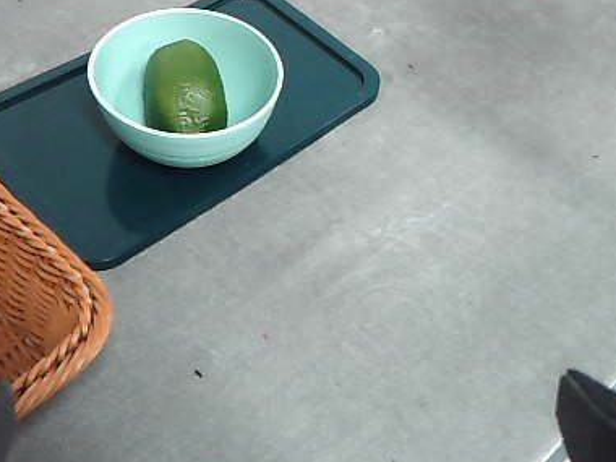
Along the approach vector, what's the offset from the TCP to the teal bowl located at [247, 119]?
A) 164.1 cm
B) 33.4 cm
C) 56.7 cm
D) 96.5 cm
B
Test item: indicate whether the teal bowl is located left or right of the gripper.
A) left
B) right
A
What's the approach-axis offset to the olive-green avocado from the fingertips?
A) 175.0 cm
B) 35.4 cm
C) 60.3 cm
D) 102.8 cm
B
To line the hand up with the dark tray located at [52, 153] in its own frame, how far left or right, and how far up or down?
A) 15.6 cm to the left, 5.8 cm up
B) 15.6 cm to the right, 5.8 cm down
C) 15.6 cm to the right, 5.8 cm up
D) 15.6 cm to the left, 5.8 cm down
D
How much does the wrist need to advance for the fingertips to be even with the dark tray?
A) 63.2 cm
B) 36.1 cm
B
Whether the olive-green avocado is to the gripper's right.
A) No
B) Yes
A
